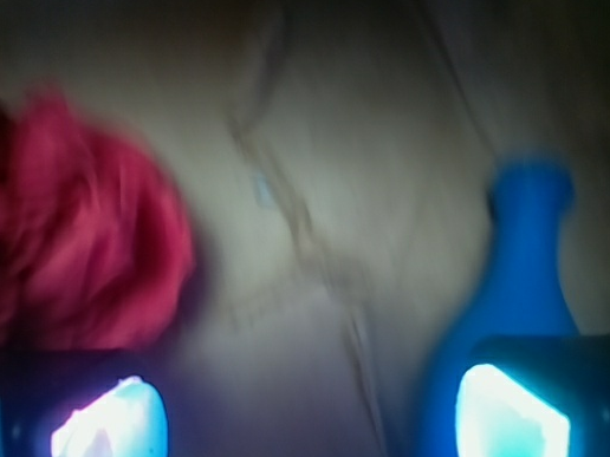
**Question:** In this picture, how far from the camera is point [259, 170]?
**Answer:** I'd estimate 0.082m.

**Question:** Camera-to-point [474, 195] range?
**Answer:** I'd say 0.086m.

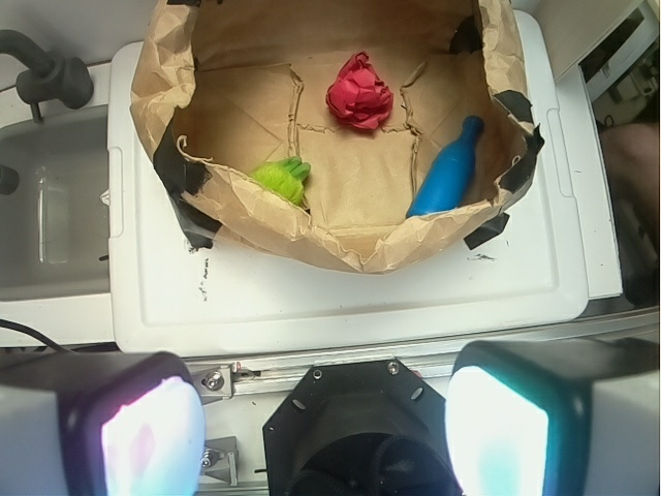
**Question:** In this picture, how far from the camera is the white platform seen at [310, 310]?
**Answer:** I'd estimate 0.286m.

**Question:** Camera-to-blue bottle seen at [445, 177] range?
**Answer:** I'd say 0.262m.

